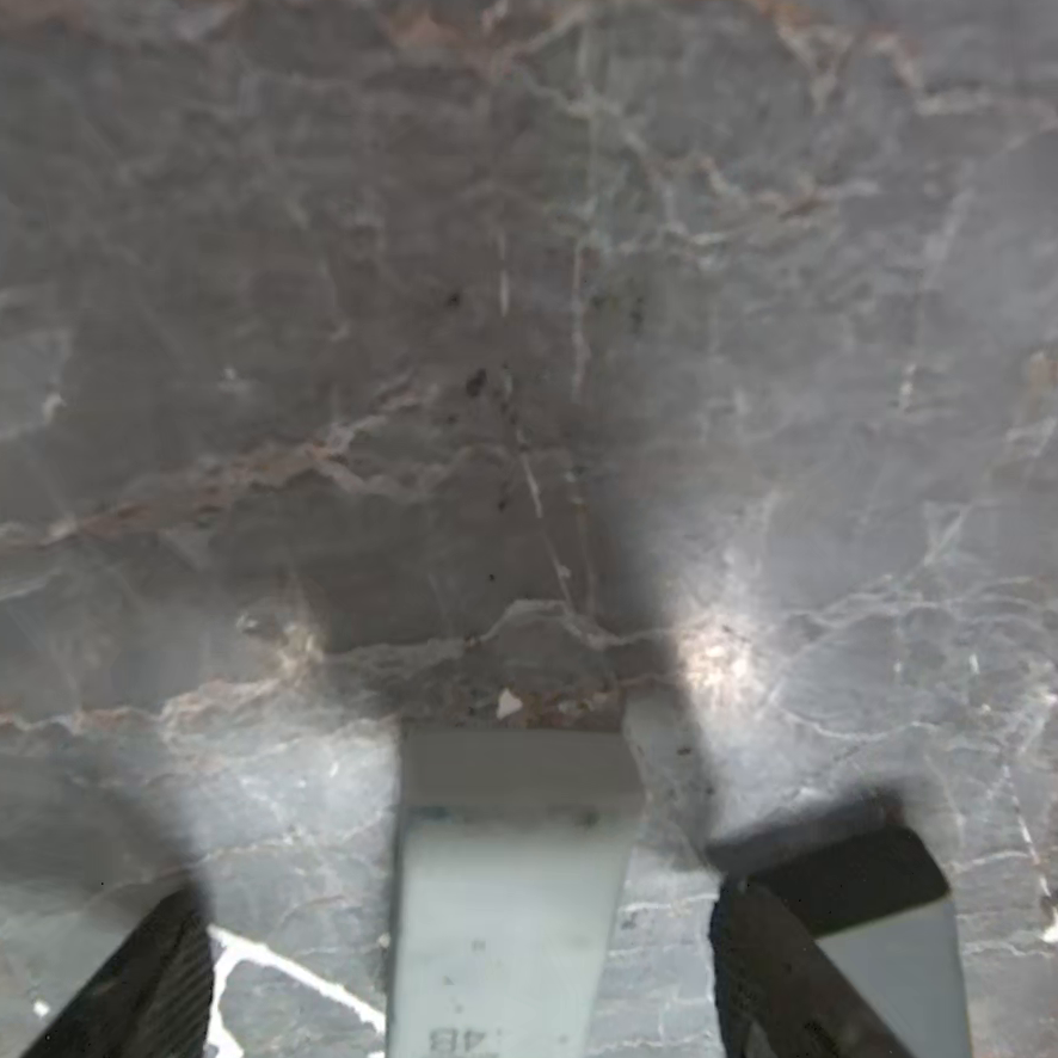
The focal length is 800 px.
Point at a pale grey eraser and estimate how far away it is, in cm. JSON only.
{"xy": [517, 822], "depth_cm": 8.1}
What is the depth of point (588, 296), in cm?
6.8
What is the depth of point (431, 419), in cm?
7.1
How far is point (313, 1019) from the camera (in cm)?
10.5
